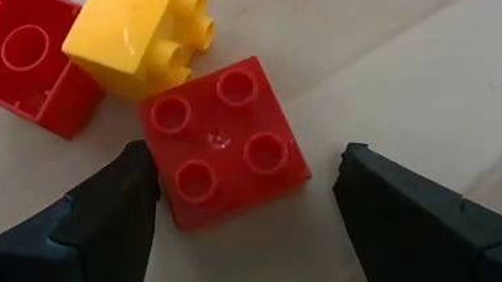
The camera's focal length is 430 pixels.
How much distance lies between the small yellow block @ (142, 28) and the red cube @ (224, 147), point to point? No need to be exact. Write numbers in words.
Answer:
three centimetres
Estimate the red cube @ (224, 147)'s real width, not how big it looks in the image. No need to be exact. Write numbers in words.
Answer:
three centimetres
